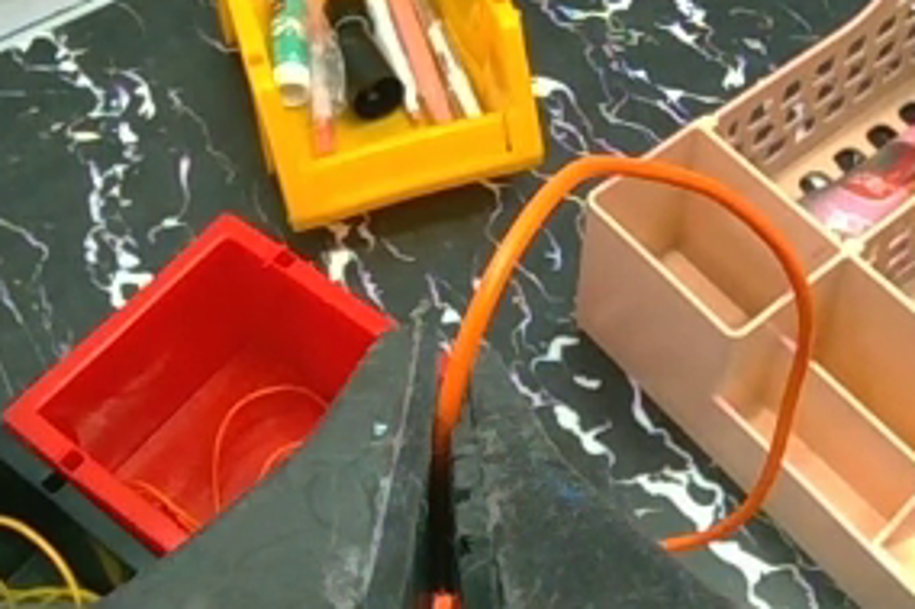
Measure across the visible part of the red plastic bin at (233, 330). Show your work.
Real size: about 11.8 cm
Edges: (86, 488), (319, 270)
Apparent size = sqrt((319 - 86)^2 + (488 - 270)^2) = 319 px
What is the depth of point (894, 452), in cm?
52.0
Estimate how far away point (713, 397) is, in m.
0.551
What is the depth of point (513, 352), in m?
0.610
